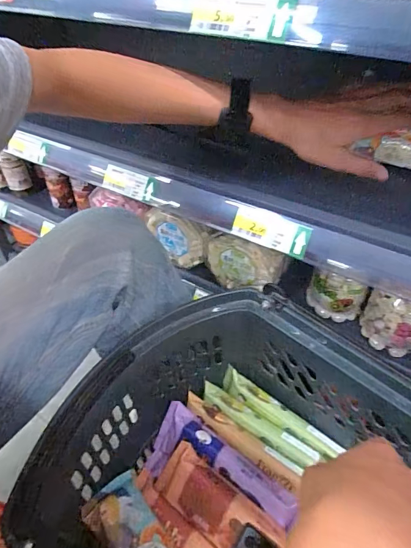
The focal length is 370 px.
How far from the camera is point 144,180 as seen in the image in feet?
1.688

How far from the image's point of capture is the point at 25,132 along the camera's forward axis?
61.3cm

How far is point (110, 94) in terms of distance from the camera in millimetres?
376

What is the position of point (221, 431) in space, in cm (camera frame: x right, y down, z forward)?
(2.2, 20.8, 52.9)

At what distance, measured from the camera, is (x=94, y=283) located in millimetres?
416

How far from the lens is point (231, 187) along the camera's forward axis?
47.2 cm

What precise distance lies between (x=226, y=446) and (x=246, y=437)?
2.9cm

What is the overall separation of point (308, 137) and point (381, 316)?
260mm

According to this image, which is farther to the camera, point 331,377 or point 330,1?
point 331,377

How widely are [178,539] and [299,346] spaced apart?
264 mm

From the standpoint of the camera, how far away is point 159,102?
376 millimetres

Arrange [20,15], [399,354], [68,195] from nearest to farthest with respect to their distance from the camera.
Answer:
1. [20,15]
2. [399,354]
3. [68,195]

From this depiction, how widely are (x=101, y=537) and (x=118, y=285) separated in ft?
0.903

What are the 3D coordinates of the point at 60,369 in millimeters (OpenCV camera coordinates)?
(-170, 108, 448)

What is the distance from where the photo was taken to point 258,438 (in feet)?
1.712

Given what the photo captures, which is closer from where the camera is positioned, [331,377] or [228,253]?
[331,377]

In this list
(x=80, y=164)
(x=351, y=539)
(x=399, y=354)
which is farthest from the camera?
(x=80, y=164)

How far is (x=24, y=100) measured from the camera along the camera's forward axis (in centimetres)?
31.5

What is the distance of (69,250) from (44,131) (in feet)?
1.061

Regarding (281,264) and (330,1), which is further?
(281,264)

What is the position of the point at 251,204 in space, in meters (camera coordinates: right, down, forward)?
(0.059, -0.091, 0.461)

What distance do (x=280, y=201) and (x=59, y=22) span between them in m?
0.339

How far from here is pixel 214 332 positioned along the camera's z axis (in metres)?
0.543
